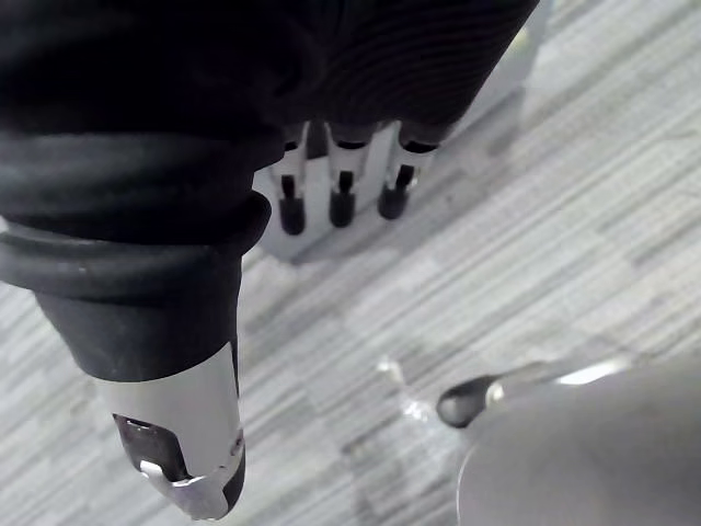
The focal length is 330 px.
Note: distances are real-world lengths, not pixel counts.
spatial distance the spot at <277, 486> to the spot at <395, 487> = 20.0 centimeters.
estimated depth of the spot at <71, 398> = 72.1 centimeters.
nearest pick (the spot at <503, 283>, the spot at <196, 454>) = The spot at <196, 454>.
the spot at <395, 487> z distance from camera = 50.6 centimeters.
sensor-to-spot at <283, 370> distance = 58.7 centimeters.
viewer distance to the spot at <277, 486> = 55.7 centimeters.
